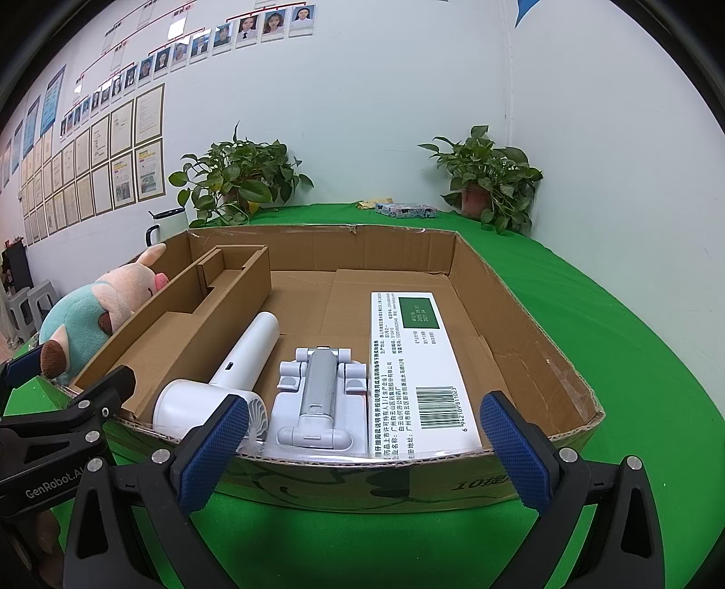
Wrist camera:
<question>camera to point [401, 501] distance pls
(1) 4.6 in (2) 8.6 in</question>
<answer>1</answer>
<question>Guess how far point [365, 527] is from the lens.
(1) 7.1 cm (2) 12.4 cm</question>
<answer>2</answer>
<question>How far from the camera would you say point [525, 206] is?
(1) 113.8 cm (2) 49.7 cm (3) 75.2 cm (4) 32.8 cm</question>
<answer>3</answer>
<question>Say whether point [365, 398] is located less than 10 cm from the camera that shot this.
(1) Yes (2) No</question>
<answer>2</answer>
